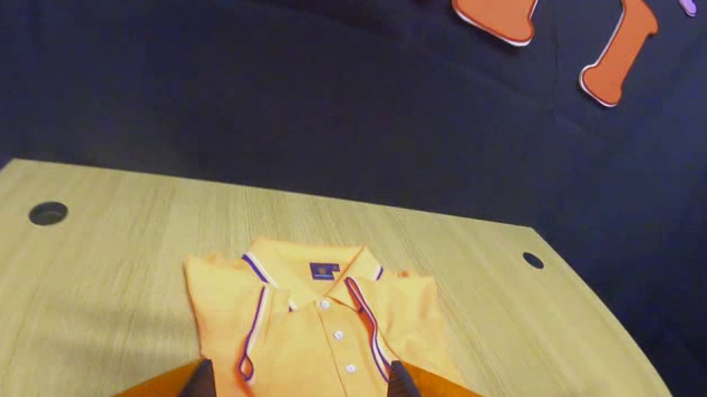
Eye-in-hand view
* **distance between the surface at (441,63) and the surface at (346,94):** 6.2 inches
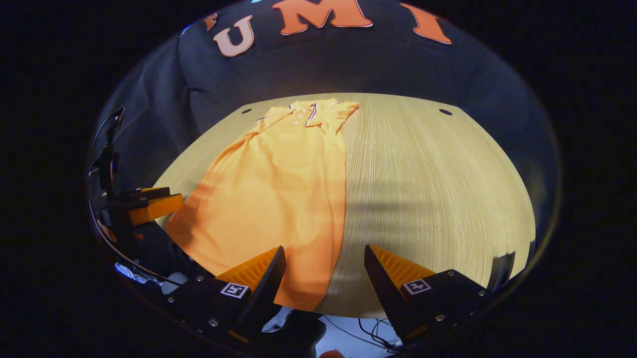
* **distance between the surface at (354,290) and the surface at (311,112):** 18.4 inches
